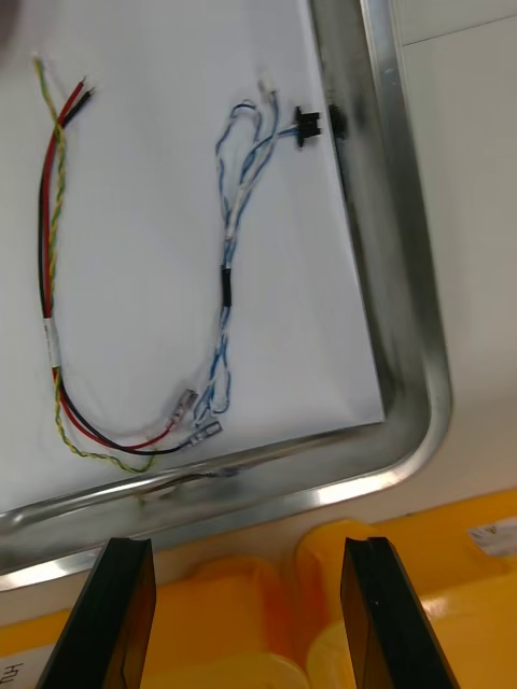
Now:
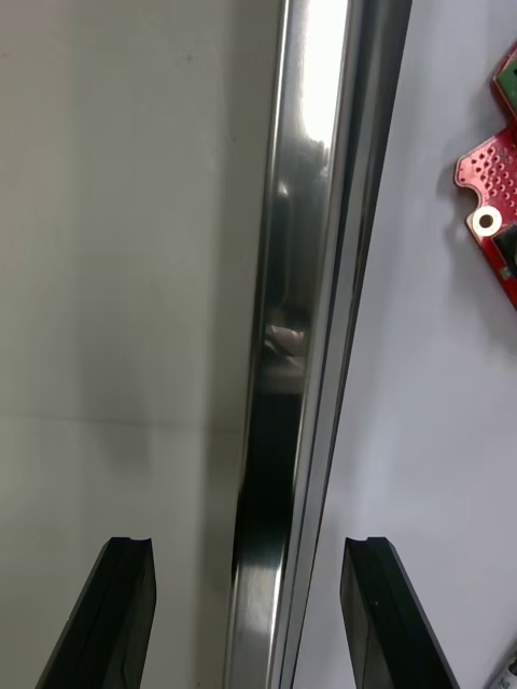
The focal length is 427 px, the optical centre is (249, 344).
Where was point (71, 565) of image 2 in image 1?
out of view
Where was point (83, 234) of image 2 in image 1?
out of view
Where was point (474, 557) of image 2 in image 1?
out of view
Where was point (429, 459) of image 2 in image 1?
out of view
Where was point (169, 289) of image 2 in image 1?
out of view
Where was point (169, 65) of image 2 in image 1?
out of view
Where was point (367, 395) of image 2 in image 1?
out of view
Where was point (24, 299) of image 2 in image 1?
out of view
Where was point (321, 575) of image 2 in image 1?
out of view
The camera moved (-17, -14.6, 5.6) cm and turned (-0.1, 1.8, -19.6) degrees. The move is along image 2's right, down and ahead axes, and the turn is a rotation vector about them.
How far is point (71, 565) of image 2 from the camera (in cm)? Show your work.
Same point in image 1: out of view, so can't triangulate
Depth ≈ 13.0 cm
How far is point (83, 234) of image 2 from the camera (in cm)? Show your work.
Same point in image 1: out of view, so can't triangulate
Depth ≈ 10.3 cm
